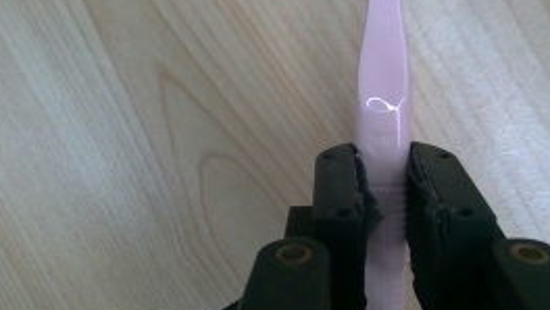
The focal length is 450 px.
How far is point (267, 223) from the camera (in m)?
0.143
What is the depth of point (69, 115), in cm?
14.6
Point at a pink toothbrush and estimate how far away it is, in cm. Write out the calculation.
Position in the image: (382, 84)
Endpoints: (359, 155), (407, 156)
Apparent span = √((407 - 359)² + (156 - 155)²) = 48 px
Real span ≈ 1.1 cm
Depth = focal length · real span / apparent span = 450 · 1.1 / 48 = 10.3 cm
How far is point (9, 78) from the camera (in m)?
0.146
